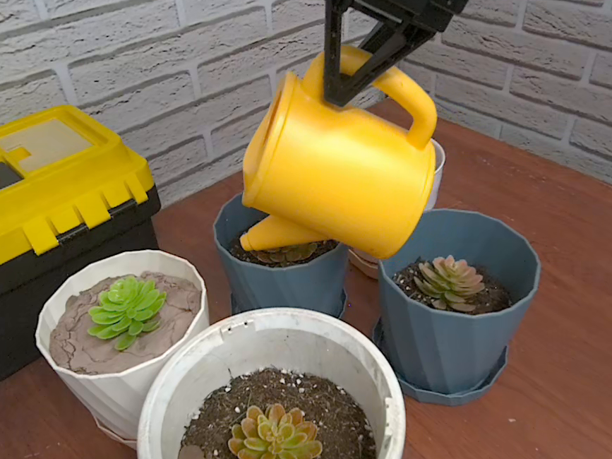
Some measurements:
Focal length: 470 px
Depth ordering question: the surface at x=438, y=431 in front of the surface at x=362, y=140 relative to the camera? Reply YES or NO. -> NO.
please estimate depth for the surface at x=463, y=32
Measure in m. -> Close to 0.871 m.
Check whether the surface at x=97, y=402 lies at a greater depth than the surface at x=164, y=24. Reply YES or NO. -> NO.
